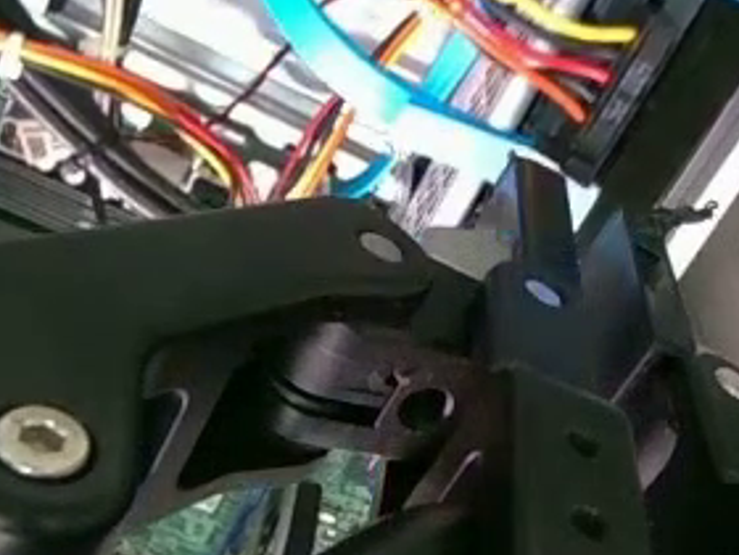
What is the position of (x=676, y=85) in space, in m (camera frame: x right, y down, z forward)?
(0.051, -0.032, 0.170)

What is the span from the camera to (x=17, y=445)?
0.07 m

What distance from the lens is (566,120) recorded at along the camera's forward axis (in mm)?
177

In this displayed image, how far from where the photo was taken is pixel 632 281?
138 mm

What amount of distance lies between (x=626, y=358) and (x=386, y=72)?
0.06 meters

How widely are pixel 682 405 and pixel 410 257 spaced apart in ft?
0.12

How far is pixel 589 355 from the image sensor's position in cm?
11.2

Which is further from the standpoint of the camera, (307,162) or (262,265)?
(307,162)

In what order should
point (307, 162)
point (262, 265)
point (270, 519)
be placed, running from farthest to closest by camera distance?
1. point (270, 519)
2. point (307, 162)
3. point (262, 265)

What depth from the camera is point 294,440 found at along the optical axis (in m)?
0.11

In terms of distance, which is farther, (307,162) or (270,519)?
(270,519)

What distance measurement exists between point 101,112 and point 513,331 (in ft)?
0.60

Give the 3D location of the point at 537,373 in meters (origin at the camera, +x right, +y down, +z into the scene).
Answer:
(0.016, 0.009, 0.098)

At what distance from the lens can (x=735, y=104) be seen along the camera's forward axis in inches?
6.74

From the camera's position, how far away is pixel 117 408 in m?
0.08

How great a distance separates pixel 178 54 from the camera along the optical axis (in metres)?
0.34

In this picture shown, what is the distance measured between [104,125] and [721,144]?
154 mm

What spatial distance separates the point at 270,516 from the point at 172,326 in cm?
28.6

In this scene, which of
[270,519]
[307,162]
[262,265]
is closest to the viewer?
[262,265]

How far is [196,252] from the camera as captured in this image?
99 millimetres

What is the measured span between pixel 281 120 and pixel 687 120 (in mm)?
187

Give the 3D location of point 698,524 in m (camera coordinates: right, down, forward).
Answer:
(0.033, 0.025, 0.102)
